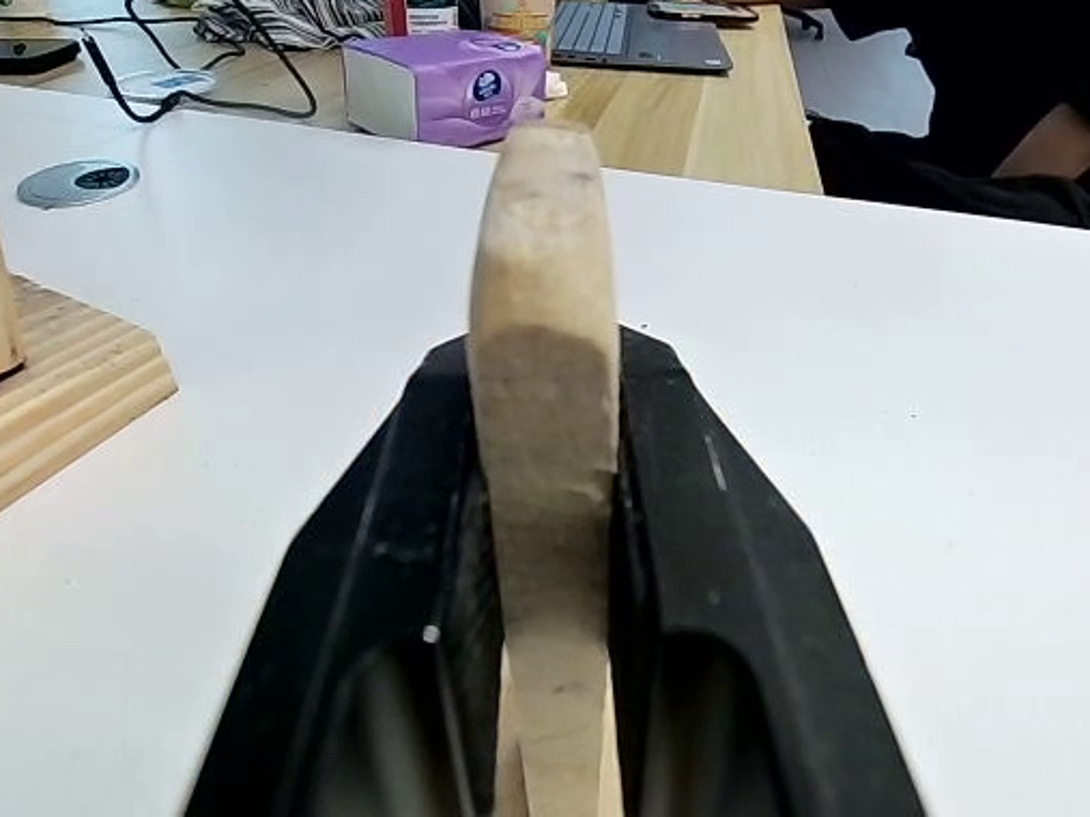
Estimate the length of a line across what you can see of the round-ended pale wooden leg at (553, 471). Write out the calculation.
True size ≈ 1.2 cm
Opposite edges: (487, 472), (614, 471)
Size in pixels = √((614 - 487)² + (472 - 471)²) = 127 px
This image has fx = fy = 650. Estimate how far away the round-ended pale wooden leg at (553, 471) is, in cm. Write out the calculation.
Distance = focal length × true size / size in pixels = 650 × 1.2 / 127 = 6.1 cm
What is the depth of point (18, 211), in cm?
32.7
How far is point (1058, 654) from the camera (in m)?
0.15
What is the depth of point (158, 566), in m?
0.17
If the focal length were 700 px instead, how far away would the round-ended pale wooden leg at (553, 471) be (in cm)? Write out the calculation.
Distance = focal length × true size / size in pixels = 700 × 1.2 / 127 = 6.6 cm
